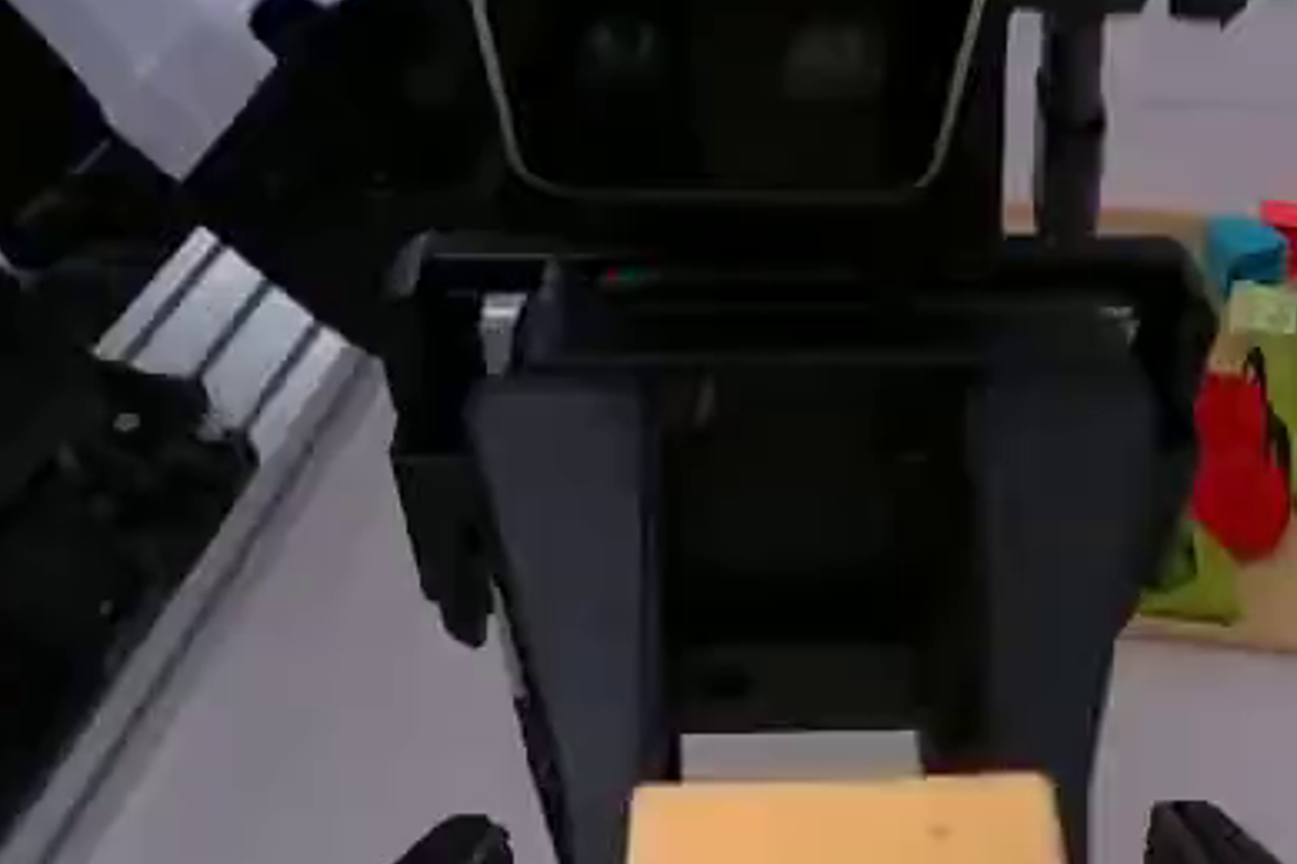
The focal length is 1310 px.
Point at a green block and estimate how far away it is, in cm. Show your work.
Location: (1195, 588)
Endpoints: (1183, 617), (1223, 544)
Apparent span = √((1223 − 1183)² + (617 − 544)²) = 83 px
True span ≈ 3.4 cm
Distance from the camera = focal length × true span ÷ apparent span = 1310 × 3.4 ÷ 83 = 53.7 cm
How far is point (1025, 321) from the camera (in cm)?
15.3
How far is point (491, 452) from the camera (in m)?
0.136
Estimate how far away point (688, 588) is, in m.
0.169
